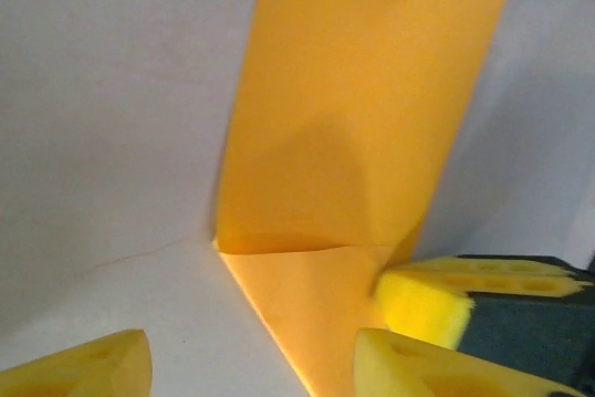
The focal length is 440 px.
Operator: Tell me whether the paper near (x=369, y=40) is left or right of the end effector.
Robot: Right
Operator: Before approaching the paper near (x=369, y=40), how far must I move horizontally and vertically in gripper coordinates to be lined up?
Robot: Right by 3.7 centimeters and up by 5.5 centimeters
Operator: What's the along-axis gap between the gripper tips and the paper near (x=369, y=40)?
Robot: 7.4 centimeters
